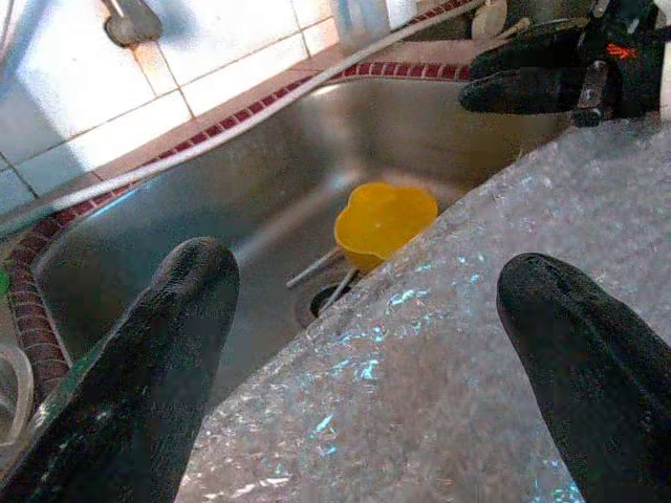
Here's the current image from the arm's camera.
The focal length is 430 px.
(1) Distance from camera: which is greater, point [52, 383] or point [46, 226]? Reply in plain English.
Solution: Of point [52, 383] and point [46, 226], the camera is farther from point [46, 226].
(2) Distance from camera: which is greater, point [406, 141] or point [359, 483]? Reply in plain English.
Solution: Of point [406, 141] and point [359, 483], the camera is farther from point [406, 141].
(3) Distance from camera: which is greater, point [156, 150] or point [562, 428]? Reply in plain English.
Solution: Of point [156, 150] and point [562, 428], the camera is farther from point [156, 150].
